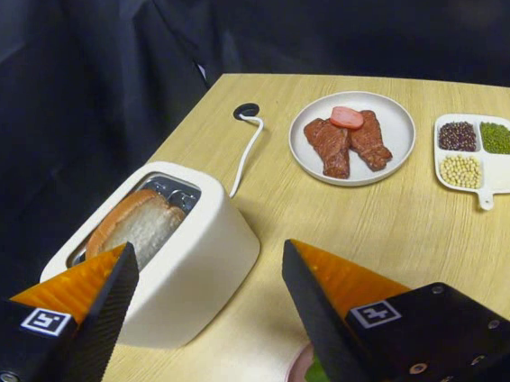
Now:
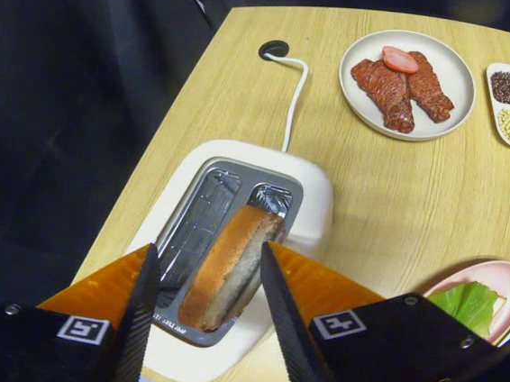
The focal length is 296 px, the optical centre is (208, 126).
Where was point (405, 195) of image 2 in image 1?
[332, 233]
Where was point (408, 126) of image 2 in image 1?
[343, 173]
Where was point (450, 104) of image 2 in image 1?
[388, 154]
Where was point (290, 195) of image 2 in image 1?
[193, 201]
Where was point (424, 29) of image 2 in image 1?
[382, 89]
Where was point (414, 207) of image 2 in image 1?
[340, 243]
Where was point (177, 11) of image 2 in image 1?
[180, 74]
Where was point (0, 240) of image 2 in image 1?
out of view
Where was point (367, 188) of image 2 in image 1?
[297, 226]
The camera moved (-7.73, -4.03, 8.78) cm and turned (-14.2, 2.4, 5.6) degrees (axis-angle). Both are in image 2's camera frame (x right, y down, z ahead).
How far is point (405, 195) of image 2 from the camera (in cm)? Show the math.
Same point in image 1: (332, 233)
Lens distortion: too large to triangulate
Depth ≈ 29.2 cm
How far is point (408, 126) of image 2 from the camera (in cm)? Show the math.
Same point in image 1: (343, 173)
Lens distortion: too large to triangulate
Depth ≈ 31.7 cm
